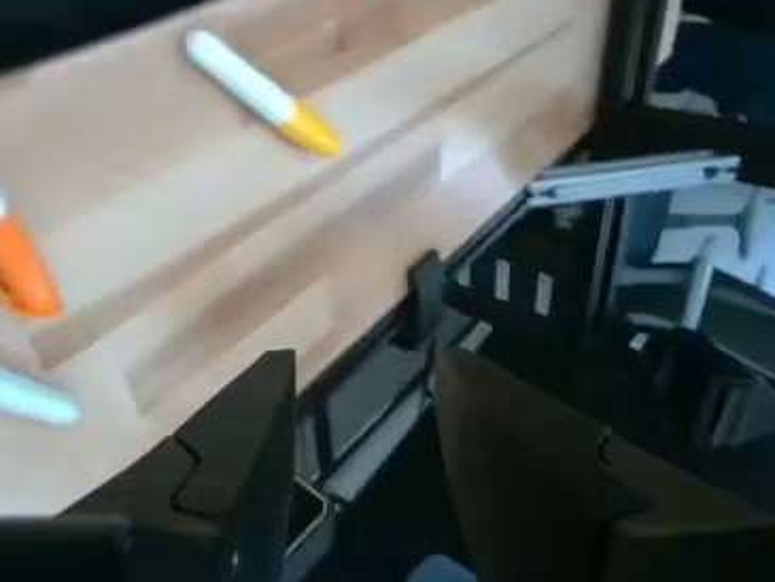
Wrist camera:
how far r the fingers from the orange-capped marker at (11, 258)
approximately 12.1 centimeters
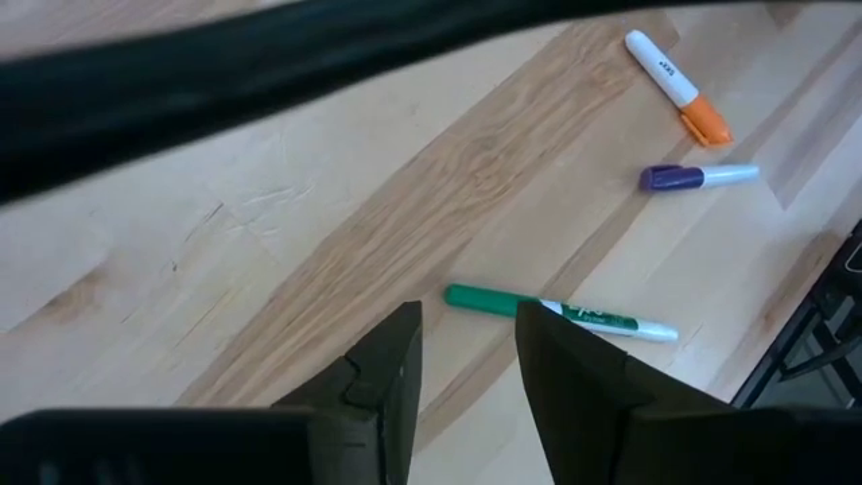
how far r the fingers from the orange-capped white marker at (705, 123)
approximately 21.5 centimeters
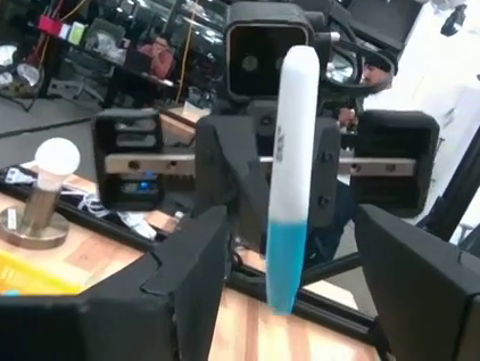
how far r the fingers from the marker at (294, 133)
approximately 2.8 centimeters
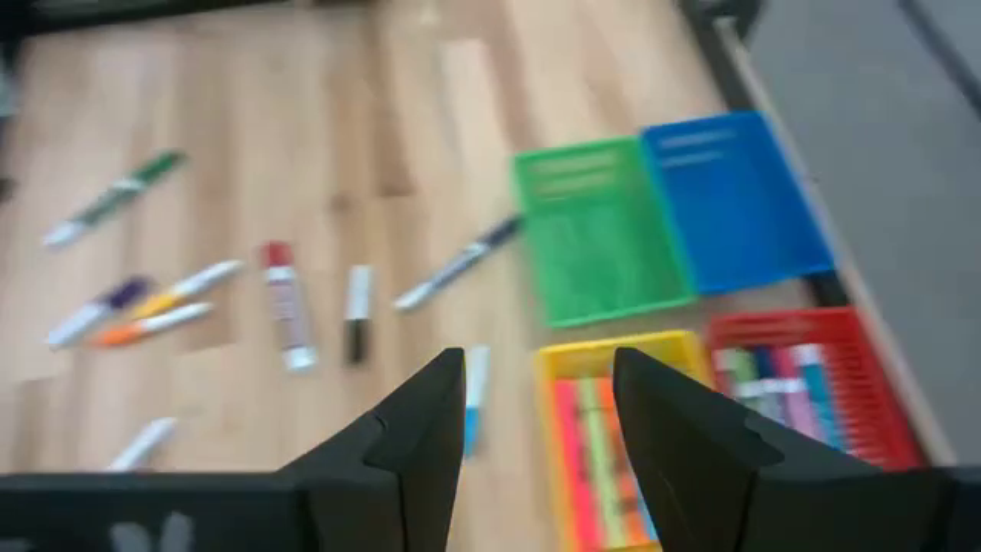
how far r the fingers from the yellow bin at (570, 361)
approximately 26.4 centimeters
